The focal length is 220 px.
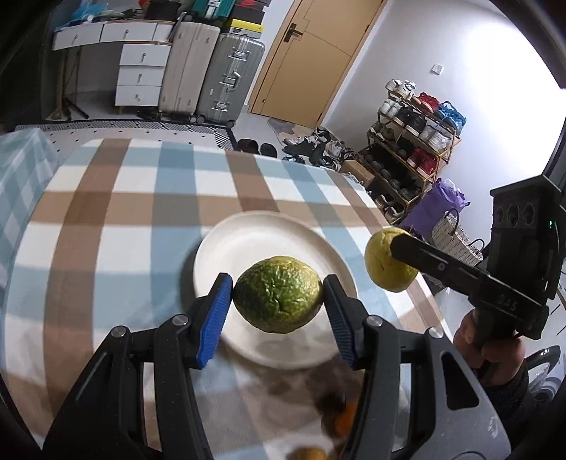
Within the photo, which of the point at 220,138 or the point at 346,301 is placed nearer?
the point at 346,301

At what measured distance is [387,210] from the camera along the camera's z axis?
4.990ft

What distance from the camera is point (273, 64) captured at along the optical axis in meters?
1.714

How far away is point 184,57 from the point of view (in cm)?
103.9

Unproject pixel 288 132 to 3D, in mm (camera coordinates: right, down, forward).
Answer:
(111, -882, 2033)

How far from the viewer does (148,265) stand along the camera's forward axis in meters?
0.200

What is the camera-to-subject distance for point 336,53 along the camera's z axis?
175.6cm

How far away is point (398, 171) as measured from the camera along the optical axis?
1517 mm

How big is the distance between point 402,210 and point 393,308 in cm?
142.2

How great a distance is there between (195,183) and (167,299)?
0.630 ft

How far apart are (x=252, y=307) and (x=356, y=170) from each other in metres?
1.586

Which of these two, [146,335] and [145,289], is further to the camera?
[145,289]

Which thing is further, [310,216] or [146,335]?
[310,216]

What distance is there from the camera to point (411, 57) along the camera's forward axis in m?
1.326

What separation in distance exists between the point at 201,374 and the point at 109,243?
0.170 m

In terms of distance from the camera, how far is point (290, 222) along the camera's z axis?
11.84 inches

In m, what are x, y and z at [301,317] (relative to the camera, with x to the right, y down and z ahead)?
(0.013, 0.050, 0.105)

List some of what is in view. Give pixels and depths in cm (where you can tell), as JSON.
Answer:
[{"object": "plate", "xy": [219, 248], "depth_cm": 24.1}, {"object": "white wall", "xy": [495, 71]}]
